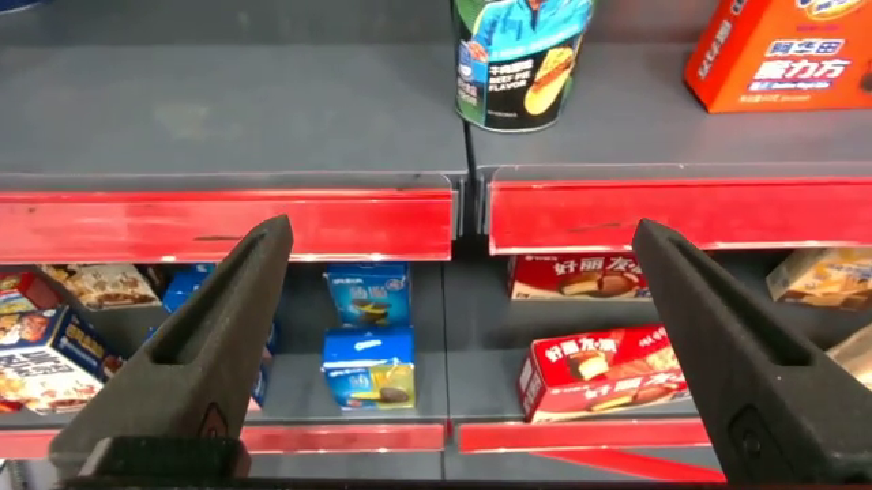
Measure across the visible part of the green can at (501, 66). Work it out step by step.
True size ≈ 6.2 cm
Opposite edges: (457, 66), (574, 66)
Apparent size = 574 - 457 = 117 px
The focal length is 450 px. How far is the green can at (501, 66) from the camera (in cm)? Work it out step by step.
Depth = focal length * true size / apparent size = 450 * 6.2 / 117 = 23.8 cm
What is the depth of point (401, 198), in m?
0.23
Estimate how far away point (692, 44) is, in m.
0.31
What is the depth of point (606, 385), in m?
0.49
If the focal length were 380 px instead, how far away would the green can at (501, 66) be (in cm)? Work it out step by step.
Depth = focal length * true size / apparent size = 380 * 6.2 / 117 = 20.1 cm
